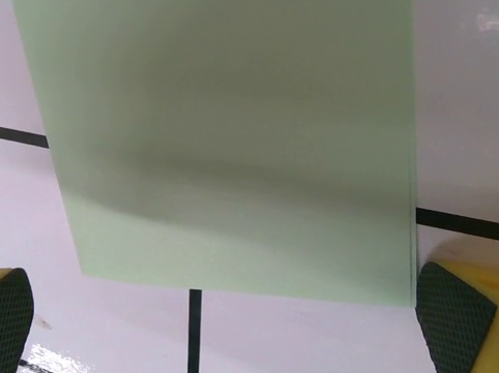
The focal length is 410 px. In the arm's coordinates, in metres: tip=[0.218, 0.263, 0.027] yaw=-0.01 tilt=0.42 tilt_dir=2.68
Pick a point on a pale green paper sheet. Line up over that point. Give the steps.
Pale green paper sheet: at (217, 29)
Spot straight below the gripper: (246, 247)
Error right in the image ≈ -0.006 m
Error up in the image ≈ 0.056 m
Image right, in the arm's axes = (cos(yaw), sin(yaw)) = (cos(-0.01), sin(-0.01)) = (1.000, -0.010)
Image up, in the arm's axes = (-sin(yaw), cos(yaw)) = (0.010, 1.000)
Move = error right * image right + error up * image up = -0.006 * (1.000, -0.010) + 0.056 * (0.010, 1.000) = (-0.005, 0.056) m
Goal = tip + move = (0.218, 0.263) + (-0.005, 0.056) = (0.213, 0.319) m
Length of the move = sqrt((-0.005)^2 + 0.056^2) = 0.056 m
Lined up to begin with (within 0.02 m)? 0.056 >= 0.02, so no
